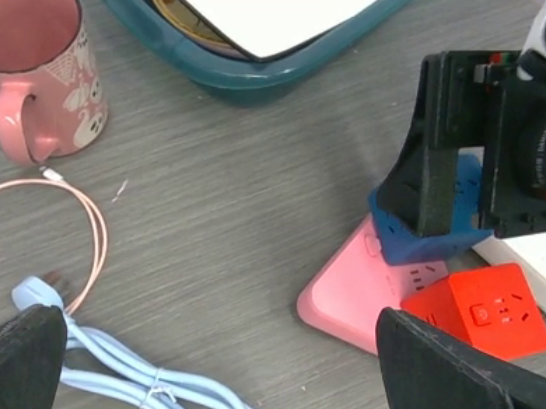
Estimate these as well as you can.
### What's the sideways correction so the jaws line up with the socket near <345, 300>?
Right by 0.083 meters

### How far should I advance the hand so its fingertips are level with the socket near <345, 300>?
0.140 meters

